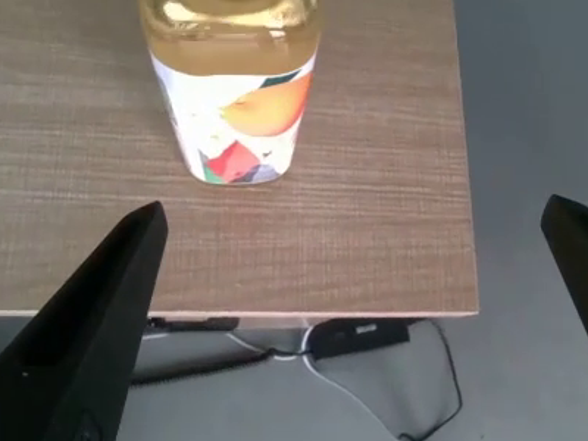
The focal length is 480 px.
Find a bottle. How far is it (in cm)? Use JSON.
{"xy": [232, 27], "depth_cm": 15.2}
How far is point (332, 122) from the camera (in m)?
0.30
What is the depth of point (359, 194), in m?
0.30
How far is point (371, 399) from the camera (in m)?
0.98
